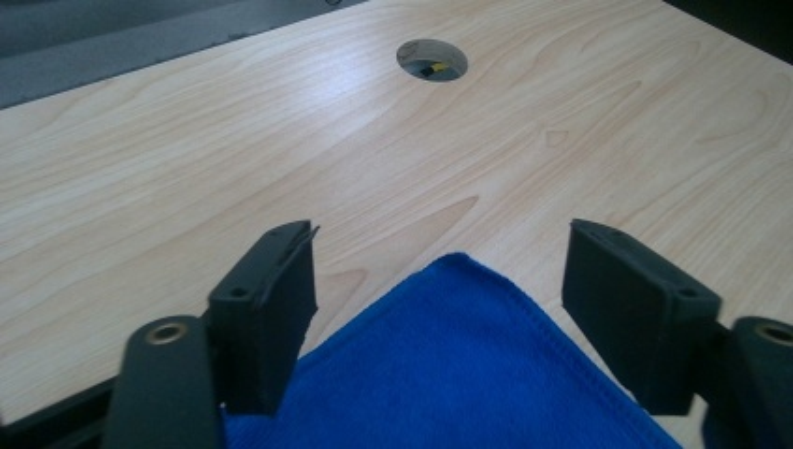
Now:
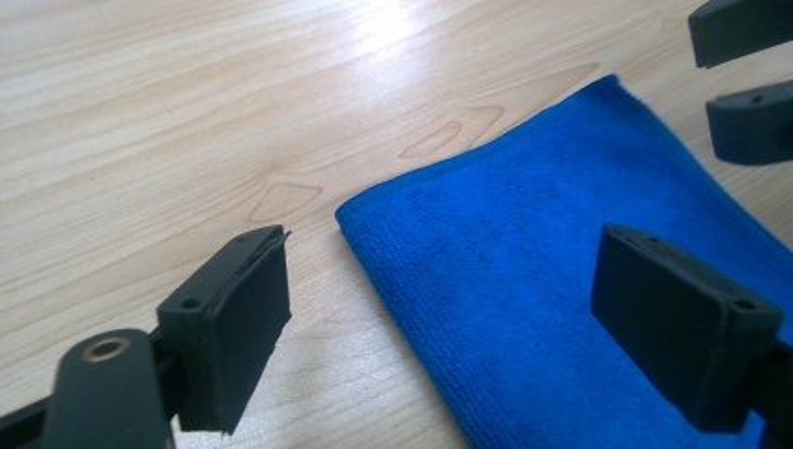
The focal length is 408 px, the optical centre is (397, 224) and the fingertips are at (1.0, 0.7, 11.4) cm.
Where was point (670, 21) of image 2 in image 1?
[554, 134]
